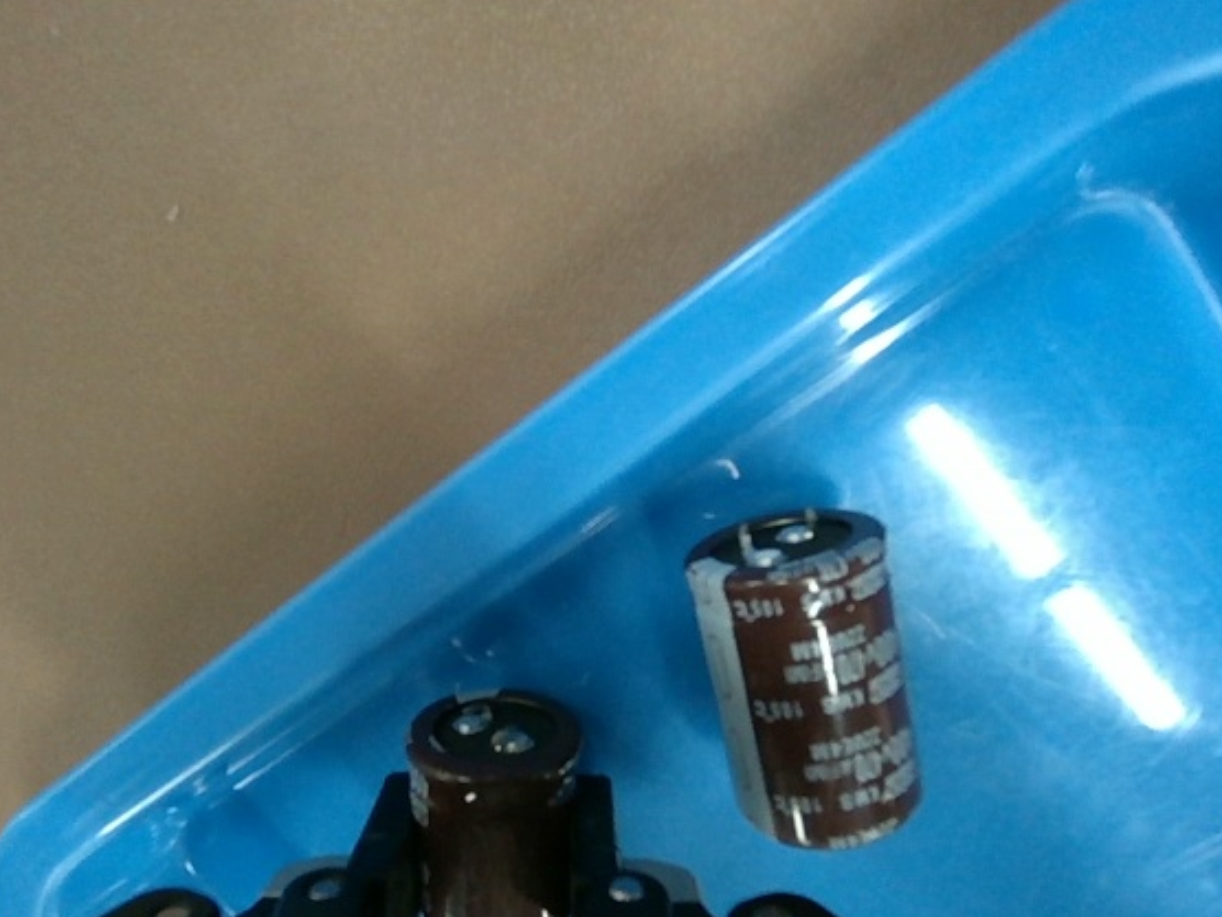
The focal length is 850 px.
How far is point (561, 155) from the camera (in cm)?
13.2
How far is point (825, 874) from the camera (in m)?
0.161
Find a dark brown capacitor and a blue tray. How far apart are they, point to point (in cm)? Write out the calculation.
Dark brown capacitor: at (790, 588), depth: about 11.5 cm
Blue tray: at (979, 348), depth: about 12.9 cm
Offset across the image: about 4.9 cm
Depth offset = 12.9 - 11.5 = 1.4 cm
Distance = sqrt(offset across the image^2 + depth offset^2) = sqrt(4.9^2 + 1.4^2) = 5.1 cm
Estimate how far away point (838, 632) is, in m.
0.117
